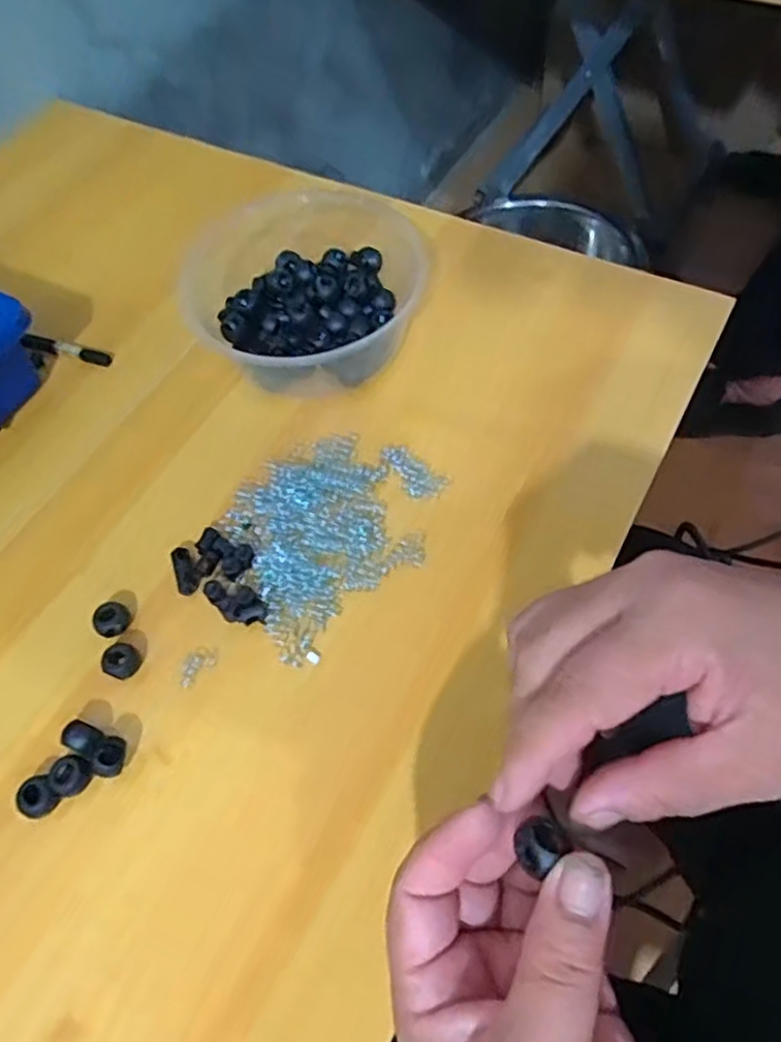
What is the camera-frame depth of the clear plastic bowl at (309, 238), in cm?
44.0
